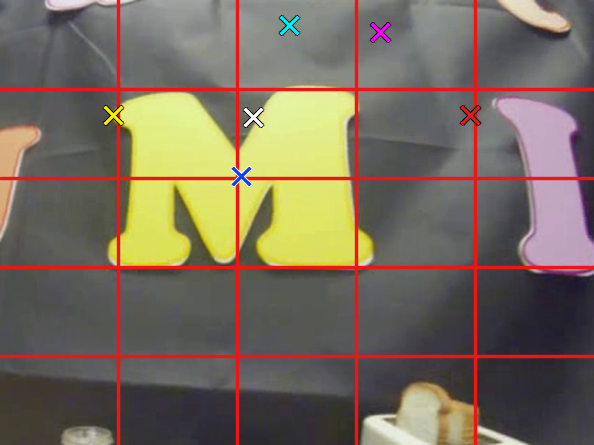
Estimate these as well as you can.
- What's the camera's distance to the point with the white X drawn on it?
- The point with the white X drawn on it sits about 67.8 cm away.
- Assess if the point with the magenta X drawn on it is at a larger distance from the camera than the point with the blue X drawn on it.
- yes
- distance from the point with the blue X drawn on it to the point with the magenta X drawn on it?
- I get 41.7 cm.
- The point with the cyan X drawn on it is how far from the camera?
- Somewhere near 75.2 cm.
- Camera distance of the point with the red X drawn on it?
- Somewhere near 66.6 cm.
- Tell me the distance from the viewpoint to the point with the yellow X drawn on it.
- Estimated at 68.7 cm.
